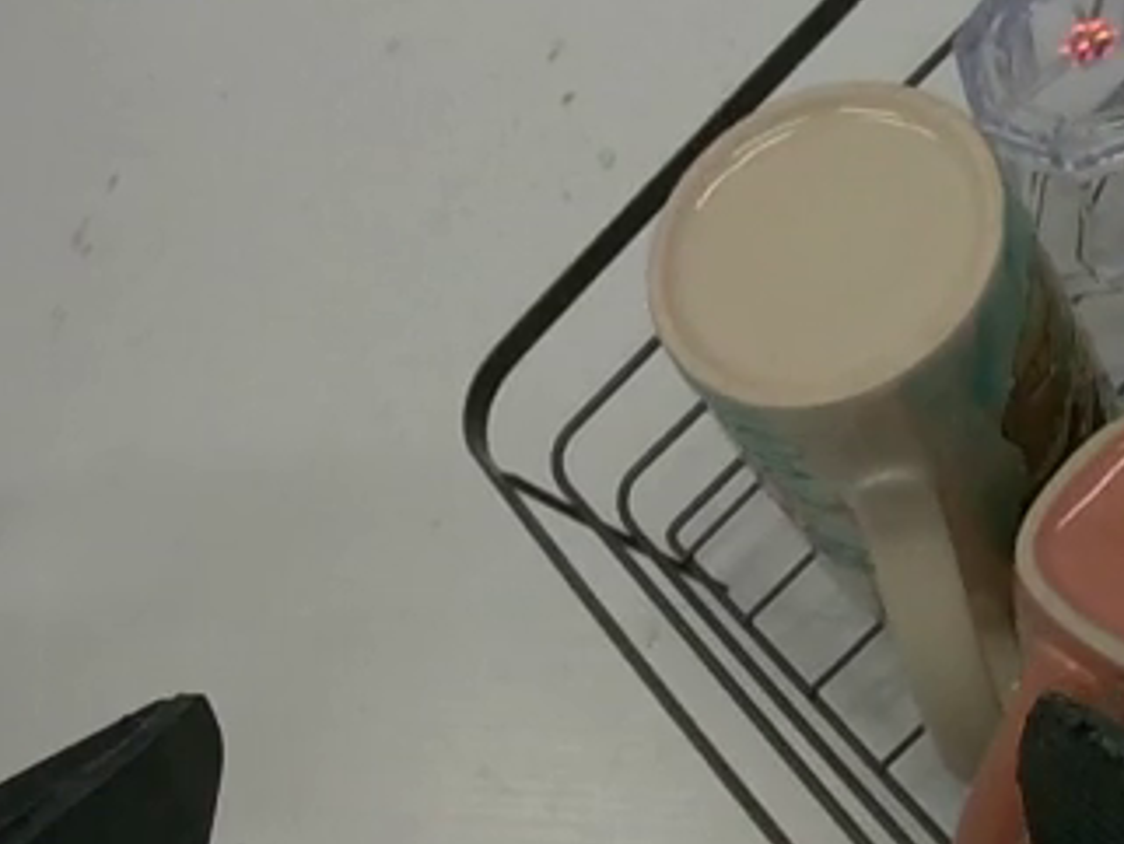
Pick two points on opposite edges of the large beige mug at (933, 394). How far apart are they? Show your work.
True size ~ 7.0 cm
Edge pixels: (778, 500), (1062, 308)
Size in the image = sqrt((1062 - 778)**2 + (500 - 308)**2) = 343 px
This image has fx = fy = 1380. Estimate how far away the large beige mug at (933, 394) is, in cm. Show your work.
Depth = focal length * true size / size in the image = 1380 * 7.0 / 343 = 28.2 cm
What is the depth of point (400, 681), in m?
0.48
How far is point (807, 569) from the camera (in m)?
0.43
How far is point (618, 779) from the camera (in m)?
0.43
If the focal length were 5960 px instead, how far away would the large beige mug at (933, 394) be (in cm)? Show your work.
Depth = focal length * true size / size in the image = 5960 * 7.0 / 343 = 121.6 cm
